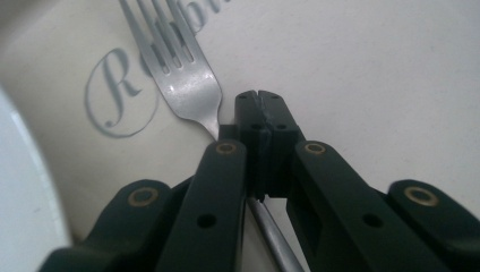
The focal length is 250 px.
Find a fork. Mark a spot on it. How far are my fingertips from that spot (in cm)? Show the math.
Where the fingertips would meet: pixel (250, 125), depth ≈ 10.8 cm
Fork: pixel (177, 65), depth ≈ 10.8 cm
Ahead = object depth - fingertip depth = 10.8 - 10.8 = 0.0 cm
Right of the fingertips ≈ -3.2 cm
Down from the fingertips ≈ -2.7 cm
Total distance = sqrt(ahead^2 + right^2 + down^2) = sqrt(0.0^2 + (-3.2)^2 + (-2.7)^2) = 4.2 cm
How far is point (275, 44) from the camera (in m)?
0.116
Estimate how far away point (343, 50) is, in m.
0.121
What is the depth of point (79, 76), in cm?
10.1
